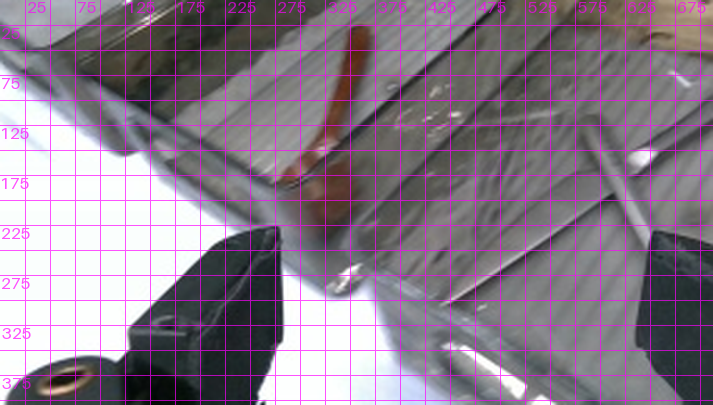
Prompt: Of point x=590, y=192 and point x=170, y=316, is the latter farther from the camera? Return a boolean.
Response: False

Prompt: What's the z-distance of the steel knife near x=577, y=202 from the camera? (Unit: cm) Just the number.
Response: 24.5

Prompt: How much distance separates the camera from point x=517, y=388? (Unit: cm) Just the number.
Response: 14.4

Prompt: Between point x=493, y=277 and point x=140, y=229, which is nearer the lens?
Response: point x=493, y=277

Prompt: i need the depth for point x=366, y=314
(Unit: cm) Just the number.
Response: 23.4

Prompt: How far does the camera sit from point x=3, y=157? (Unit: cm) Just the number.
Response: 36.6

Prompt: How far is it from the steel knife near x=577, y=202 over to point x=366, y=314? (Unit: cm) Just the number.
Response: 11.1

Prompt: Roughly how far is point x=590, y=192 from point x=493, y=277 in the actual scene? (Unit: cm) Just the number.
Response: 6.5

